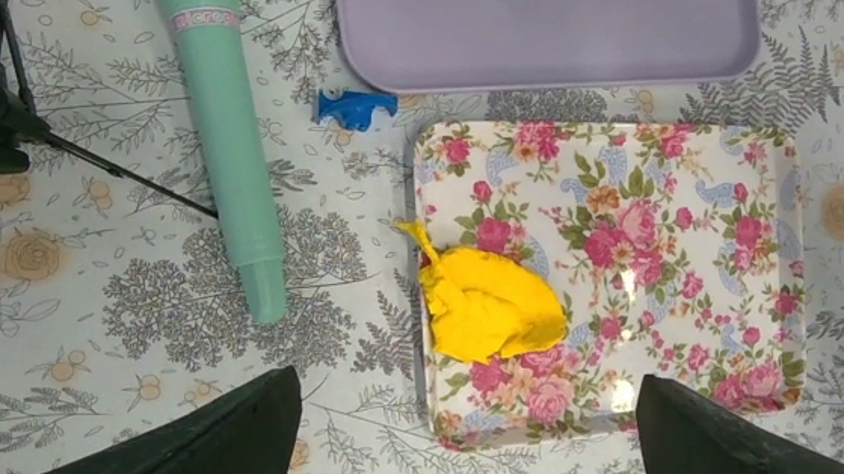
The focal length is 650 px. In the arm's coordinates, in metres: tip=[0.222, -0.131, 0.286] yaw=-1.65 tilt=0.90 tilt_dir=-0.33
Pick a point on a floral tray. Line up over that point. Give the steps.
Floral tray: pixel (643, 212)
Where the gripper would land: (345, 337)
Gap right in the image ~ 0.210 m
Gap up in the image ~ 0.088 m
Image right, in the arm's axes = (cos(yaw), sin(yaw)) = (cos(-1.65), sin(-1.65)) = (-0.079, -0.997)
Image up, in the arm's axes = (-sin(yaw), cos(yaw)) = (0.997, -0.079)
Move = gap right * image right + gap up * image up = 0.210 * (-0.079, -0.997) + 0.088 * (0.997, -0.079) = (0.071, -0.216) m
Target = tip + move = (0.222, -0.131) + (0.071, -0.216) = (0.293, -0.347) m
Length of the move = sqrt(0.071**2 + (-0.216)**2) = 0.227 m
Already lined up (within 0.02 m)? 0.227 >= 0.02, so no
